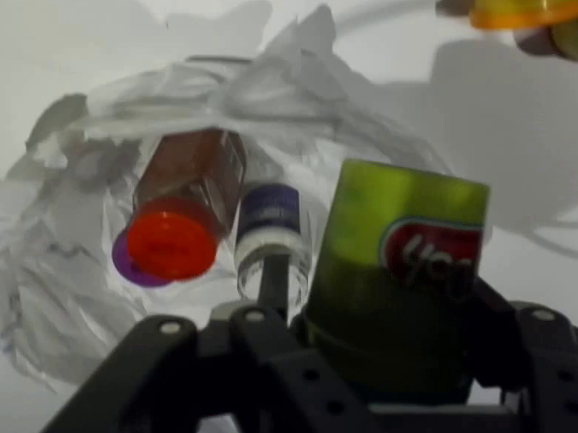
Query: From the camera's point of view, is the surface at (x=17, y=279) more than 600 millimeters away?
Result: Nope
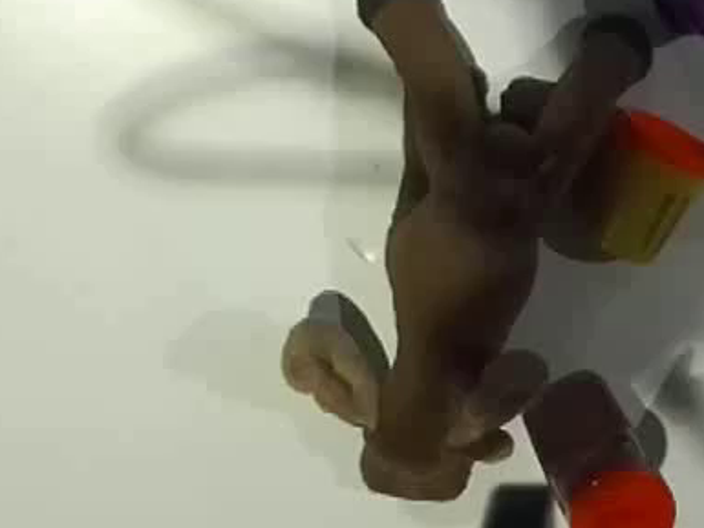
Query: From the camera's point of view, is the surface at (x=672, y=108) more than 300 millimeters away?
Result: Yep
